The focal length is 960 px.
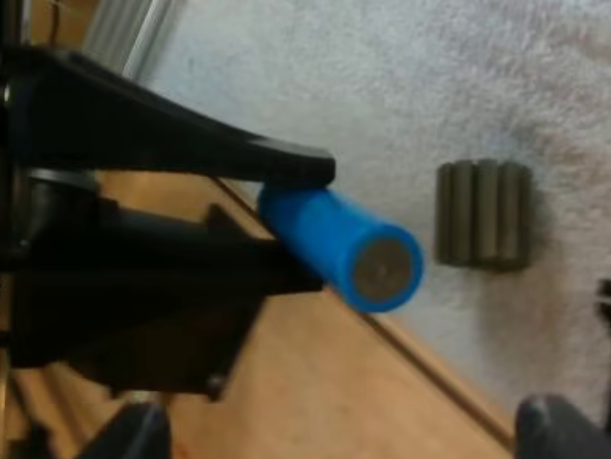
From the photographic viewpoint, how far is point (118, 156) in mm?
207

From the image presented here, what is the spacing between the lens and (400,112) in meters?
0.476

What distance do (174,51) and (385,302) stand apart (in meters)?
0.485

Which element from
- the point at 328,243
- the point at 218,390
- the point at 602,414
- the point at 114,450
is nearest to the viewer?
the point at 114,450

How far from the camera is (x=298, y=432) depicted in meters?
0.494

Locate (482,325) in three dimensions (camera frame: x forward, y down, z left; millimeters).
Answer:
(417, 41, -76)

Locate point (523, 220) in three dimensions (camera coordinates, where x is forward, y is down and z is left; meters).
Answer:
(0.392, -0.004, -0.089)

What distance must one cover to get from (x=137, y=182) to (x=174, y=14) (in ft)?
0.386

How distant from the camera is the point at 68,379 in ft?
2.161

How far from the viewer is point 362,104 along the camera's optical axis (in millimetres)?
498

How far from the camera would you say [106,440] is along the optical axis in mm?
109

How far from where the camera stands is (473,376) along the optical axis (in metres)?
0.417

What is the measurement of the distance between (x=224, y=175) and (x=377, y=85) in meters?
0.286

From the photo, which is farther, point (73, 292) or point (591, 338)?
point (591, 338)

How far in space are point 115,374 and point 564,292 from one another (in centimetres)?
24.4

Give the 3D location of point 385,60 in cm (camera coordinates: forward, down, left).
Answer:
(49.1, -8.7, -4.1)

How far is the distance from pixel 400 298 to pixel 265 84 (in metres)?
0.383

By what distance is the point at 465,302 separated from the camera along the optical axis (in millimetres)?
426

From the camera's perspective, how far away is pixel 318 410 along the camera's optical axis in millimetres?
485

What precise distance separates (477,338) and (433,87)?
0.408 ft

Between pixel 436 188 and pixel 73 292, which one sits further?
pixel 436 188

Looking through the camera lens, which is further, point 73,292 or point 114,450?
point 73,292

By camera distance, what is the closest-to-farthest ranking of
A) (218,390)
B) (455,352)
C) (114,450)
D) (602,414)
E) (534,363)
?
1. (114,450)
2. (602,414)
3. (534,363)
4. (455,352)
5. (218,390)
